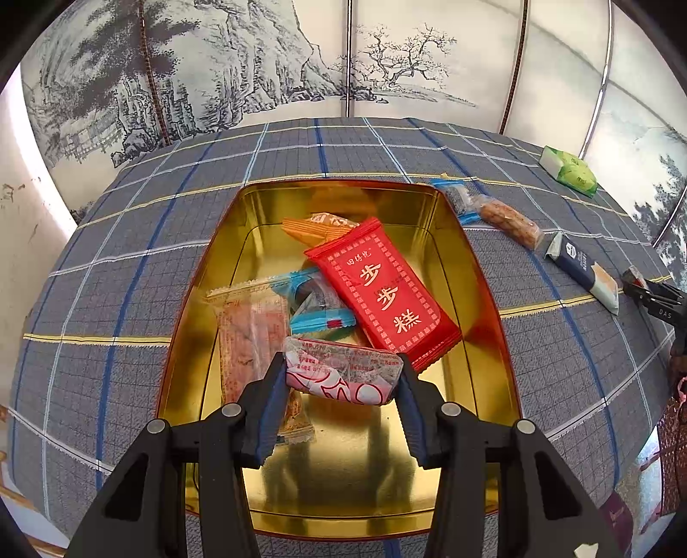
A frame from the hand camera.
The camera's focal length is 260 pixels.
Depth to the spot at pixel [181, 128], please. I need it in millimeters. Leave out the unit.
501

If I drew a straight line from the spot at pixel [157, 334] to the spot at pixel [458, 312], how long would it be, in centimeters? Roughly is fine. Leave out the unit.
24

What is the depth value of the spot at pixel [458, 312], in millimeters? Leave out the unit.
183

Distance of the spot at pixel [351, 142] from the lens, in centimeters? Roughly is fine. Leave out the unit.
39

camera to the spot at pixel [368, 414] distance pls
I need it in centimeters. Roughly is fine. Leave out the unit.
15

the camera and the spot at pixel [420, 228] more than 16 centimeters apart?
Yes

